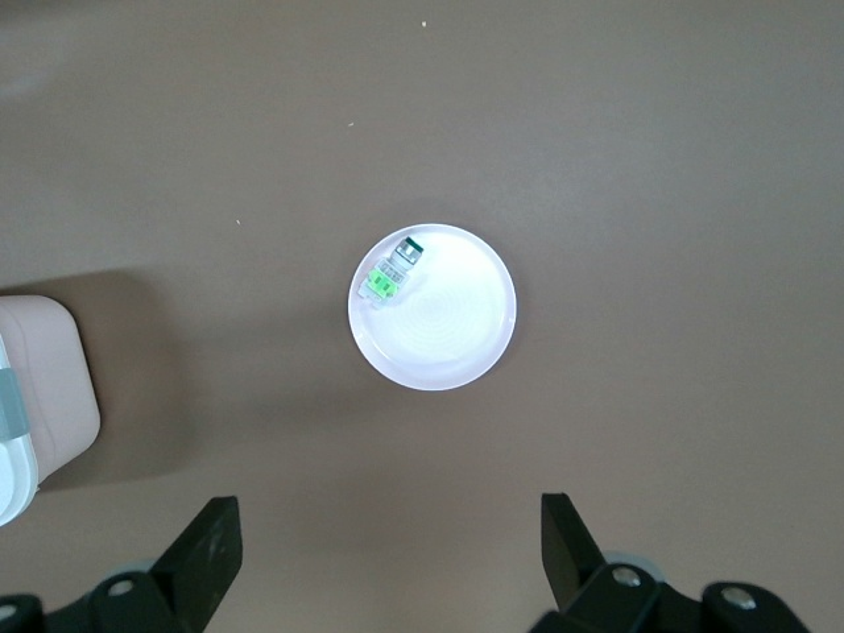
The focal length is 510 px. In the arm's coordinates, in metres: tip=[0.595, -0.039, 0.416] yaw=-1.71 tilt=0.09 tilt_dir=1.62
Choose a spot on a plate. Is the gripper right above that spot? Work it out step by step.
Plate: pixel (443, 330)
Where the gripper would land: (444, 322)
Gap right in the picture ~ -0.001 m
Gap up in the picture ~ -0.009 m
Picture right, in the arm's axes = (cos(yaw), sin(yaw)) = (cos(-1.71), sin(-1.71)) = (-0.139, -0.990)
Picture up, in the arm's axes = (-sin(yaw), cos(yaw)) = (0.990, -0.139)
Move = gap right * picture right + gap up * picture up = -0.001 * (-0.139, -0.990) + (-0.009) * (0.990, -0.139) = (-0.009, 0.002) m
New position = tip + move = (0.595, -0.039) + (-0.009, 0.002) = (0.586, -0.037) m
Distance to move = sqrt((-0.009)**2 + 0.002**2) = 0.009 m
Lined up (within 0.02 m)? 0.009 < 0.02, so yes
